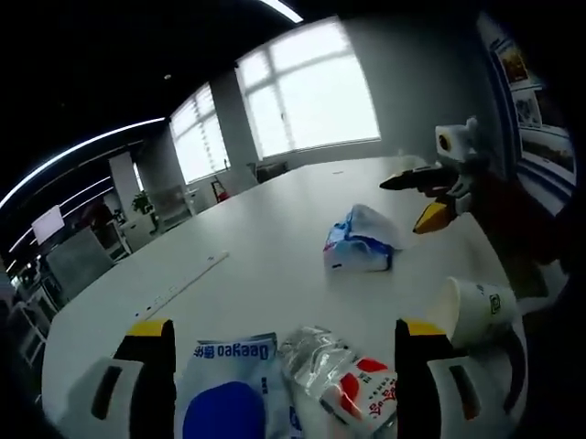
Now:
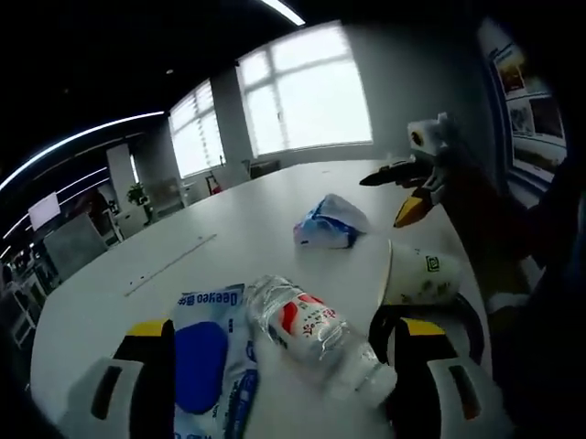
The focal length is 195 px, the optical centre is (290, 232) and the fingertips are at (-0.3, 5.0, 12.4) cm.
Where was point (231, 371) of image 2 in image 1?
out of view
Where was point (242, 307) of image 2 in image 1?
[275, 362]
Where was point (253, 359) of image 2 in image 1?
[298, 428]
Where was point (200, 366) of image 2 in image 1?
[235, 436]
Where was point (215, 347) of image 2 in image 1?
[250, 415]
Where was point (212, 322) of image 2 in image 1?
[242, 383]
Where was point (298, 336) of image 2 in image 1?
[363, 417]
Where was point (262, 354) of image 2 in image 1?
[306, 418]
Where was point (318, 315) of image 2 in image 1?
[384, 388]
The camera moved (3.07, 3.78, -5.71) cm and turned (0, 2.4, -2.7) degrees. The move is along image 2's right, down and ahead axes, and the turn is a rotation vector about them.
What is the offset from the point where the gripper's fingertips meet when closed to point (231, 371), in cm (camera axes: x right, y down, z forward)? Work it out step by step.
In image 1: out of view, so can't triangulate
Estimated depth ≈ 14.3 cm
Right of the camera ≈ -5.6 cm
Down from the camera ≈ 13.2 cm
From the fingertips = (right, down, depth) - fingertips = (-5.6, 13.2, 14.3) - (-0.3, 5.0, 12.4) = (-5.3, 8.2, 1.9) cm
Between the fingers? no
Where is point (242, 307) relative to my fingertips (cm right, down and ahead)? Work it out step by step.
In image 1: (275, 362)
Lens distortion: too large to triangulate
Estimated depth ≈ 21.7 cm
Right of the camera ≈ -5.8 cm
Down from the camera ≈ 9.0 cm
From the fingertips = (right, down, depth) - fingertips = (-5.8, 9.0, 21.7) - (-0.3, 5.0, 12.4) = (-5.5, 4.0, 9.3) cm
Between the fingers? no
